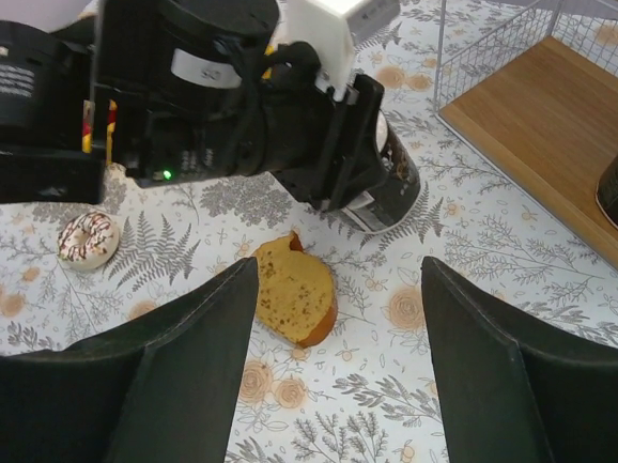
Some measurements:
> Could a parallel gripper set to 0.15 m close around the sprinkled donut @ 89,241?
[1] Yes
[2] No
[1]
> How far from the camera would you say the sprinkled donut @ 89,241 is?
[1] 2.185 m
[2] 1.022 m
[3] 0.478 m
[3]
